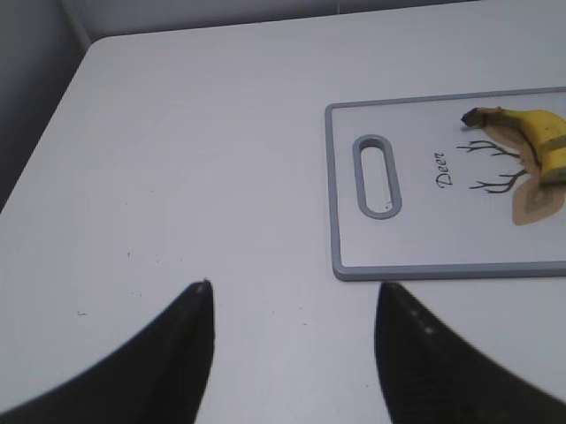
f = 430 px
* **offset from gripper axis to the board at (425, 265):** 11 centimeters to the right, then 11 centimeters down
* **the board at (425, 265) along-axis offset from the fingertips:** 22 centimeters
